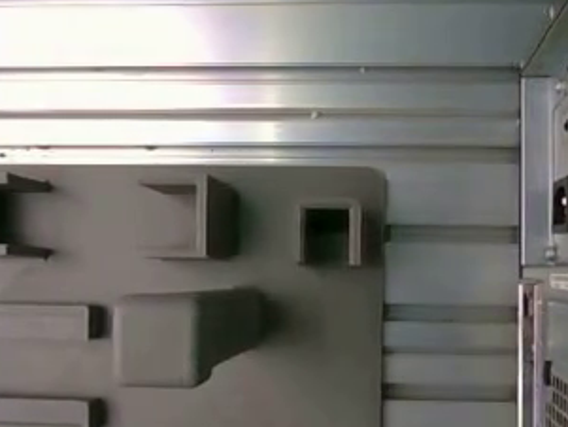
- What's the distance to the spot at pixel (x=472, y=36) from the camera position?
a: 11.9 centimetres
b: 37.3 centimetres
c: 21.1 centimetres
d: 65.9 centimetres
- b
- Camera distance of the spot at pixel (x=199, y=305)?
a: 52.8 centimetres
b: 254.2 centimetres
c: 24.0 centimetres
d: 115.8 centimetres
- c
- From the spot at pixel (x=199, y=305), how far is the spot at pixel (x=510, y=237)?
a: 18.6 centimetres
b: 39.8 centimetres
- a
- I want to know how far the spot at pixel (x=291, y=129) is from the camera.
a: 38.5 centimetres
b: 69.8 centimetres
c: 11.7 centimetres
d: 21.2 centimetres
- a
